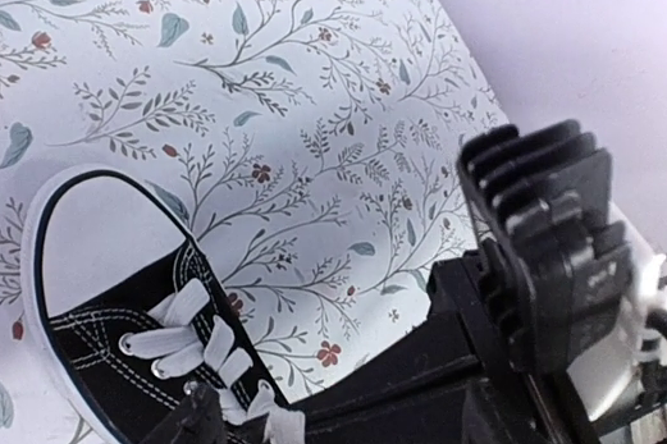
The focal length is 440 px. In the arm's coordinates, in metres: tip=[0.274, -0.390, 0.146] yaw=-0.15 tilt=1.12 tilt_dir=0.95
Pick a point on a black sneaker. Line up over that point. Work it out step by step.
Black sneaker: at (133, 321)
Spot straight below the gripper: (178, 392)
Gap right in the image ≈ -0.024 m
Gap up in the image ≈ 0.027 m
Image right, in the arm's axes = (cos(yaw), sin(yaw)) = (cos(-0.15), sin(-0.15)) = (0.989, -0.149)
Image up, in the arm's axes = (-sin(yaw), cos(yaw)) = (0.149, 0.989)
Move = gap right × image right + gap up × image up = -0.024 × (0.989, -0.149) + 0.027 × (0.149, 0.989) = (-0.020, 0.030) m
Goal = tip + move = (0.274, -0.390) + (-0.020, 0.030) = (0.254, -0.360) m
Length of the move = √((-0.020)² + 0.030²) = 0.036 m
Already lined up (within 0.02 m)? 0.036 ≥ 0.02, so no
